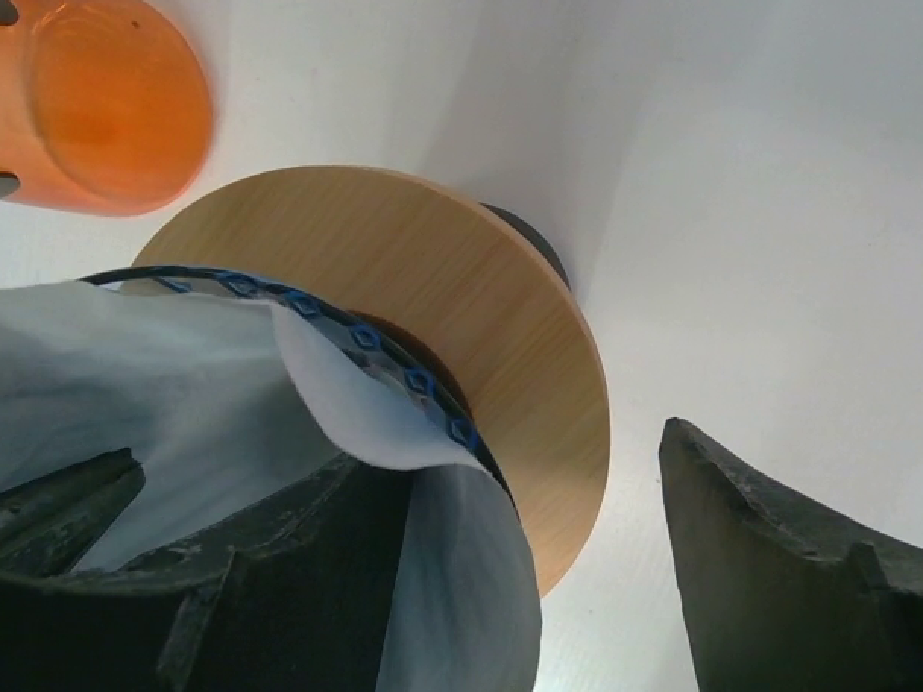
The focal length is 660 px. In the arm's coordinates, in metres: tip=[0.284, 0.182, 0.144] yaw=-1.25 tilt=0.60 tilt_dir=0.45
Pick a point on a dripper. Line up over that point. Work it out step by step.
Dripper: pixel (428, 281)
Where the gripper would land: (537, 429)
Offset right in the image ~ -0.024 m
Offset up in the image ~ 0.033 m
Image right, in the arm's axes = (cos(yaw), sin(yaw)) = (cos(-1.25), sin(-1.25)) = (0.315, -0.949)
Image up, in the arm's axes = (-sin(yaw), cos(yaw)) = (0.949, 0.315)
Move = offset right * image right + offset up * image up = -0.024 * (0.315, -0.949) + 0.033 * (0.949, 0.315) = (0.024, 0.033) m
New position = tip + move = (0.284, 0.182) + (0.024, 0.033) = (0.308, 0.215) m
Distance to move = sqrt(0.024**2 + 0.033**2) = 0.041 m
Lined up before moving (within 0.02 m)? 0.041 >= 0.02, so no
